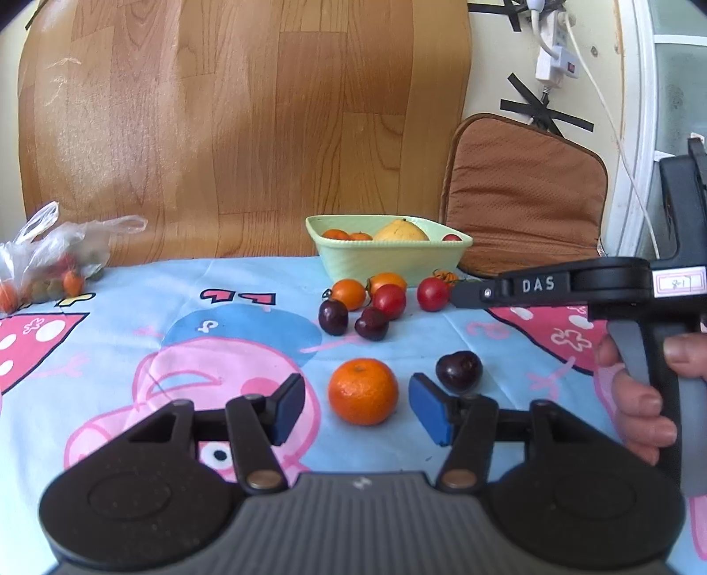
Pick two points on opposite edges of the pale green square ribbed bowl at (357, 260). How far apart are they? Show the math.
Actual span ≈ 15.1 cm
Edge pixels: (316, 246), (463, 253)
Span in the image = √((463 − 316)² + (253 − 246)²) = 147 px
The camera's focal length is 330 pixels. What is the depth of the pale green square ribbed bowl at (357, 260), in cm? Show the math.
Depth = focal length × actual span ÷ span in the image = 330 × 15.1 ÷ 147 = 33.9 cm
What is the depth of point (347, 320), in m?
0.251
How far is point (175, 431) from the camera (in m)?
0.072
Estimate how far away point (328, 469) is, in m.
0.143
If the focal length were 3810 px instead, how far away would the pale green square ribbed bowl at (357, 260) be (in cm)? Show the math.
Depth = focal length × actual span ÷ span in the image = 3810 × 15.1 ÷ 147 = 391.4 cm
